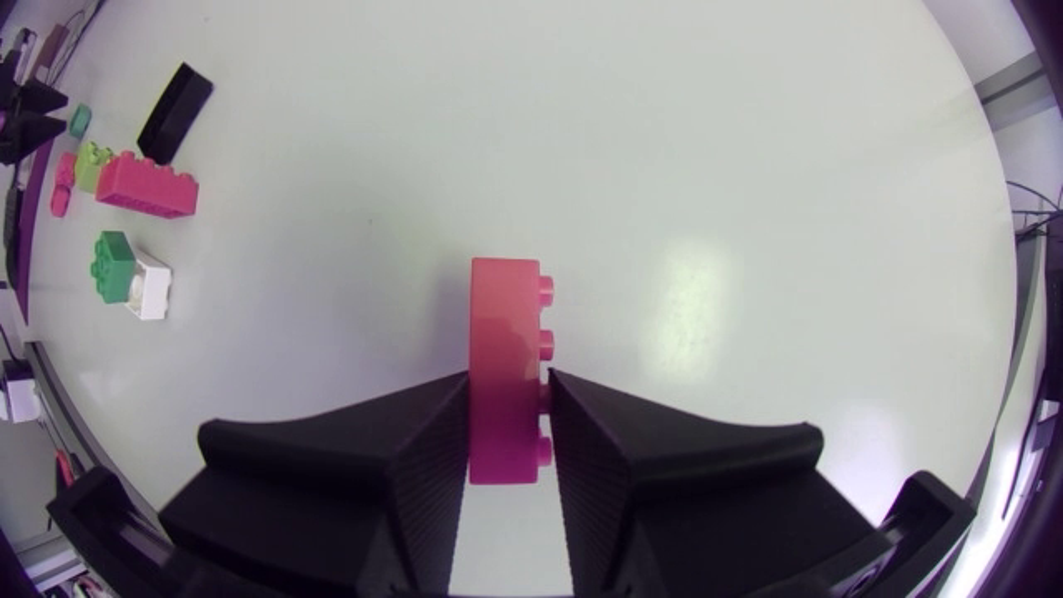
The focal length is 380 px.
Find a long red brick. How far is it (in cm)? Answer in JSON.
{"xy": [504, 359], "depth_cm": 11.9}
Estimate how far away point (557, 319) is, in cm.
14.8
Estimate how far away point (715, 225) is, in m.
0.147
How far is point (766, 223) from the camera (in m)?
0.146
